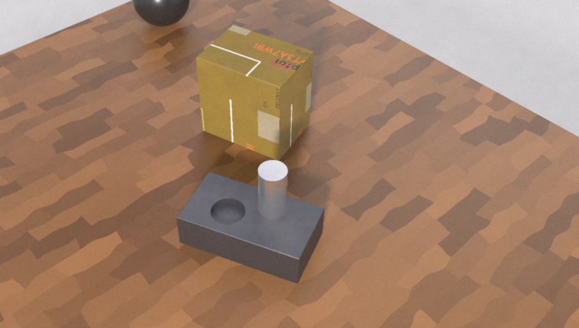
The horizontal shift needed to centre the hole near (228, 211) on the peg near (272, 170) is 0.03 m.
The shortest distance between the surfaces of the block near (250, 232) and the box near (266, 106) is 0.06 m.
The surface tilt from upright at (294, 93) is 0 deg.
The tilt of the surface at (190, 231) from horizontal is 90 deg.
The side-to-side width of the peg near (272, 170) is 0.02 m.
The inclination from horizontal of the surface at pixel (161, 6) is 78 deg.
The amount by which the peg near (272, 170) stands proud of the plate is 0.04 m.
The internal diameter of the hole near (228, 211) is 0.03 m.
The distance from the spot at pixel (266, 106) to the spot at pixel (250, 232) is 0.12 m.
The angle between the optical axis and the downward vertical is 46 deg.
